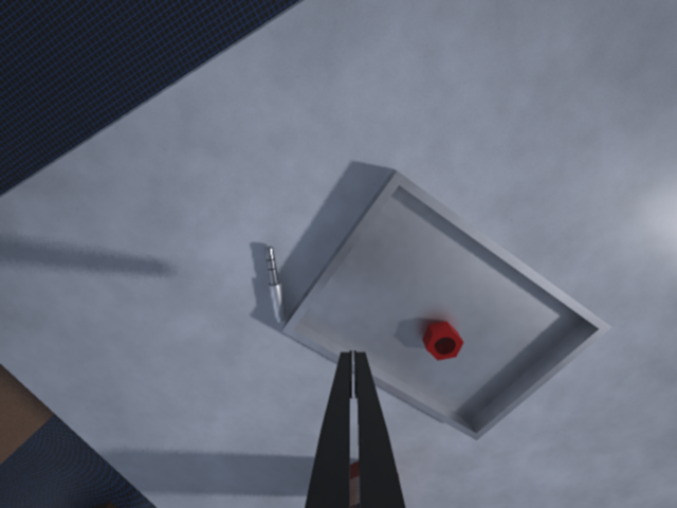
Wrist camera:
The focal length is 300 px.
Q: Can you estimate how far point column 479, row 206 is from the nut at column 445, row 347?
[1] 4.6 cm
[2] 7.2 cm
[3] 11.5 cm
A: [3]
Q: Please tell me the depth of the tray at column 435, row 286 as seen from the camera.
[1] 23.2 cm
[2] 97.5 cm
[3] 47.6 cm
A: [1]
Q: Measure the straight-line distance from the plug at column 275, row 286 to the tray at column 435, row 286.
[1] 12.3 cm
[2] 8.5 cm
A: [1]
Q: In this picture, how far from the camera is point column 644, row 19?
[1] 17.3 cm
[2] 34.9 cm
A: [1]
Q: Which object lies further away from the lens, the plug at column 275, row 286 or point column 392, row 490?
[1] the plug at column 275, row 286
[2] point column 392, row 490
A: [1]
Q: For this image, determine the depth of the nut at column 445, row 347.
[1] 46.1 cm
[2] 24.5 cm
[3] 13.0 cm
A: [2]
